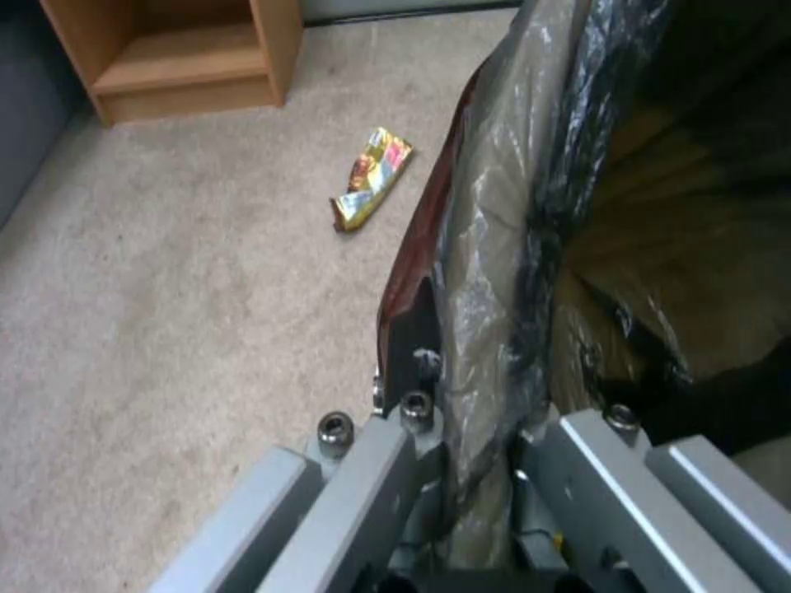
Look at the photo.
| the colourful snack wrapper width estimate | 6.5 centimetres |
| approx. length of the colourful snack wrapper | 18.4 centimetres |
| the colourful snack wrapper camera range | 67.4 centimetres |
